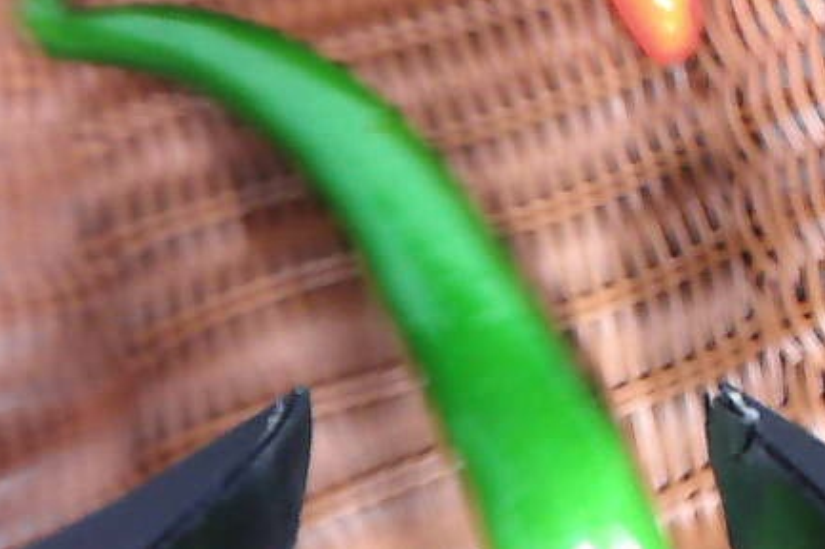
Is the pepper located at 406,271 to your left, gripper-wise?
Yes.
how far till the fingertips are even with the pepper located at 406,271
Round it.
~4 cm.
